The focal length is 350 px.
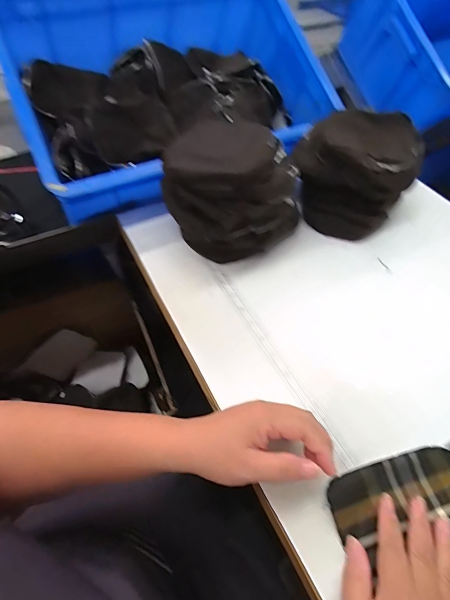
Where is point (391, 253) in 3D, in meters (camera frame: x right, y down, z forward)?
(0.252, -0.071, 0.526)

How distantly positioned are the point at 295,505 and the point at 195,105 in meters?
0.63

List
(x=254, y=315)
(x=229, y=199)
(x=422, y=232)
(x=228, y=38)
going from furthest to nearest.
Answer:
1. (x=228, y=38)
2. (x=422, y=232)
3. (x=254, y=315)
4. (x=229, y=199)

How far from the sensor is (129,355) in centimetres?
87.0

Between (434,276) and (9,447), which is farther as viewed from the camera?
(434,276)

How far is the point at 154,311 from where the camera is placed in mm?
935

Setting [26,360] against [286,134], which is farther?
[26,360]

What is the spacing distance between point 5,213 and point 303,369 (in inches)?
20.18

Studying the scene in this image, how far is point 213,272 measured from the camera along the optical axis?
1.644ft

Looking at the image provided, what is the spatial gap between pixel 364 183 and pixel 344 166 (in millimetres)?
41

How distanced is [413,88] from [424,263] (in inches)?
20.00

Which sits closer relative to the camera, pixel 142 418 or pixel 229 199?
pixel 142 418

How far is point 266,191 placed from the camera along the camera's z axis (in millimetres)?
427

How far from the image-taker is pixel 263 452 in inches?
11.66

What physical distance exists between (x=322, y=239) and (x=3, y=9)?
624mm

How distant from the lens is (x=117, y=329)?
0.84 metres

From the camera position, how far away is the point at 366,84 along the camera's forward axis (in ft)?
2.99

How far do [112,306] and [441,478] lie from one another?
677mm

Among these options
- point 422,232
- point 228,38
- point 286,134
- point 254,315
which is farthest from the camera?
point 228,38

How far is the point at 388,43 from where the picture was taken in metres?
0.80

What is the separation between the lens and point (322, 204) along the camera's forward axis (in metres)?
0.54

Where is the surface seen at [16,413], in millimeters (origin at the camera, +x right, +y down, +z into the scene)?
(-198, 108, 329)

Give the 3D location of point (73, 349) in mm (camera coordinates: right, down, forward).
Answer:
(-361, 119, 826)
